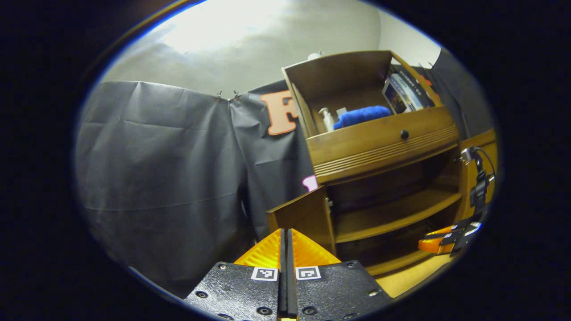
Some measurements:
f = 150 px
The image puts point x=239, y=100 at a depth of 37.1 inches.
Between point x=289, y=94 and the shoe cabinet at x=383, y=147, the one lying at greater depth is point x=289, y=94.
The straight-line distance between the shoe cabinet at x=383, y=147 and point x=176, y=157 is 28.0 inches.
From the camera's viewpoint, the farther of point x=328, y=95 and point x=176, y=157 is point x=328, y=95.
